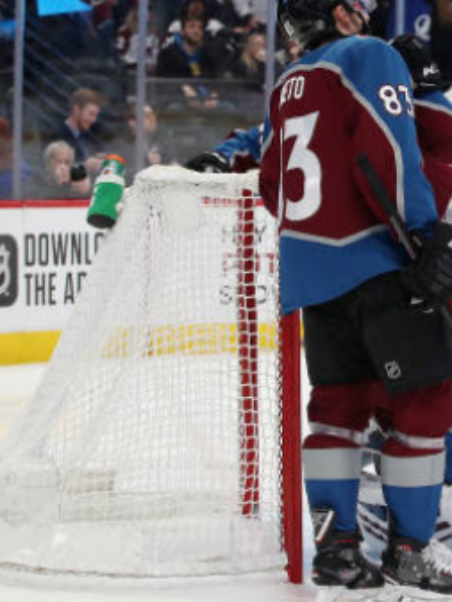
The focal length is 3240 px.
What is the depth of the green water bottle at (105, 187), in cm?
732.8
